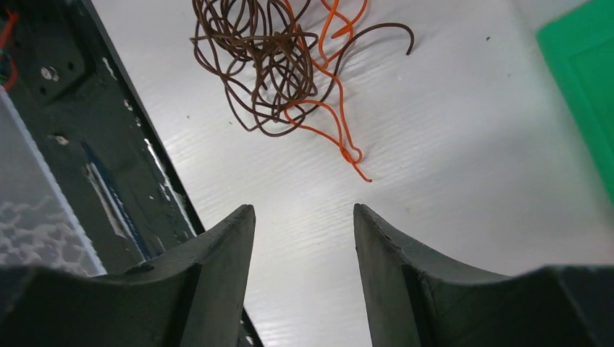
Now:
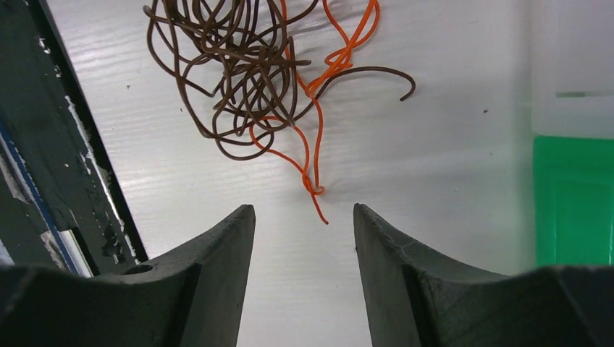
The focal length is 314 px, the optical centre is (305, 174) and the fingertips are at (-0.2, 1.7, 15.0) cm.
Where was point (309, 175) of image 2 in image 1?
[346, 147]
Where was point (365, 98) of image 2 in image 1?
[377, 65]
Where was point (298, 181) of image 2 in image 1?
[338, 154]
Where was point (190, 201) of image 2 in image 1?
[250, 199]
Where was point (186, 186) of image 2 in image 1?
[244, 185]
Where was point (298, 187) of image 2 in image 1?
[339, 160]
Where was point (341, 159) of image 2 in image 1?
[370, 124]
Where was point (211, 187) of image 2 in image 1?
[265, 181]
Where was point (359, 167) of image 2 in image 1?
[388, 126]
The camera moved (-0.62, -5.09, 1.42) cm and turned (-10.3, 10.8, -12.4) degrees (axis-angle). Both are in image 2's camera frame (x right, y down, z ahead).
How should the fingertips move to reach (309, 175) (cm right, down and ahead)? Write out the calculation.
Same point in image 1: (346, 147)
Lens distortion: small
With the camera's turn undone = (346, 147) rotated by (10.3, -10.8, 12.4) degrees = (298, 93)
Shift in y = 93 - 175 = -82 px
Pixels from centre = 93 - 174 = -81 px
Depth = (focal length * move down - pixels from centre * move ahead) / shift = (314 * (-5.09) - (-81) * 1.42) / (-82) = (-1598.26 - (-115.02)) / (-82) = -1483.24 / (-82) = 18.1 cm
Right of the camera = (x - centre x) * depth / focal length = (309 - 305) * 18.1 / 314 = 0.2 cm
Down from the camera = (y - centre y) * depth / focal length = (175 - 174) * 18.1 / 314 = 0.1 cm
Offset = (right, down, depth) - fingertips = (0.2, 0.1, 18.1) - (-0.2, 1.7, 15.0) = (0.4, -1.6, 3.1) cm
Would the fingertips close on that exact spot? no
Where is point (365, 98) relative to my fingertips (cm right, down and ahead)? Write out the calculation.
Same point in image 1: (377, 65)
Lens distortion: small
With the camera's turn undone = (377, 65) rotated by (10.3, -10.8, 12.4) degrees = (349, 15)
Shift in y = 15 - 98 = -83 px
Pixels from centre = 15 - 174 = -159 px
Depth = (focal length * move down - pixels from centre * move ahead) / shift = (314 * (-5.09) - (-159) * 1.42) / (-83) = (-1598.26 - (-225.78)) / (-83) = -1372.48 / (-83) = 16.5 cm
Right of the camera = (x - centre x) * depth / focal length = (365 - 305) * 16.5 / 314 = 3.2 cm
Down from the camera = (y - centre y) * depth / focal length = (98 - 174) * 16.5 / 314 = -4.0 cm
Offset = (right, down, depth) - fingertips = (3.2, -4.0, 16.5) - (-0.2, 1.7, 15.0) = (3.4, -5.7, 1.5) cm
Would the fingertips close on that exact spot? no
